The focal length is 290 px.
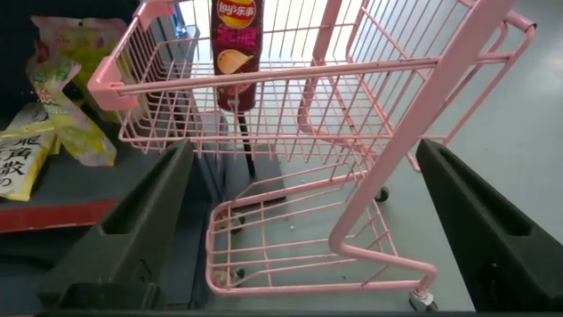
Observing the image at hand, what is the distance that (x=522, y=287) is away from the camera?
65 millimetres

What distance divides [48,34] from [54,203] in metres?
0.285

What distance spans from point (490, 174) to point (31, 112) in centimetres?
145.3

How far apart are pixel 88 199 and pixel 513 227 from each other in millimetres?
542

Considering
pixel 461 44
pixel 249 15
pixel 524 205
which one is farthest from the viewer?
pixel 524 205

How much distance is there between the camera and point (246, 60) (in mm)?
407

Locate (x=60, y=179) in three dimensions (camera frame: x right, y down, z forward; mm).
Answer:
(-377, 36, 487)

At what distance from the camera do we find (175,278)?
2.400ft

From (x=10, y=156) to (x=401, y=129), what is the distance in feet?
2.069

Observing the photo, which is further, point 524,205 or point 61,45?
point 524,205

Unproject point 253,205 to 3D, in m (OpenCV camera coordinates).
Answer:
(-0.095, 0.162, 1.006)

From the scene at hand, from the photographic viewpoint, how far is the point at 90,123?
48.2 cm

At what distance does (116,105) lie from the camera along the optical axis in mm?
318

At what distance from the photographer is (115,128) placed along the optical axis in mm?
571

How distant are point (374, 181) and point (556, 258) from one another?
398 millimetres

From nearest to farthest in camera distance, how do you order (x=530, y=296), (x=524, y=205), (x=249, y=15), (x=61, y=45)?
(x=530, y=296) < (x=249, y=15) < (x=61, y=45) < (x=524, y=205)

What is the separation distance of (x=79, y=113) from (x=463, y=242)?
21.37 inches

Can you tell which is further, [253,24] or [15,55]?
[15,55]

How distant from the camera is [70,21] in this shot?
476mm

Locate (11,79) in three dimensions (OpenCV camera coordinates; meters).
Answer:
(-0.552, -0.161, 0.584)

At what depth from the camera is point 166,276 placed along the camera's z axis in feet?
2.410

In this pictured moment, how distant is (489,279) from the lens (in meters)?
0.076
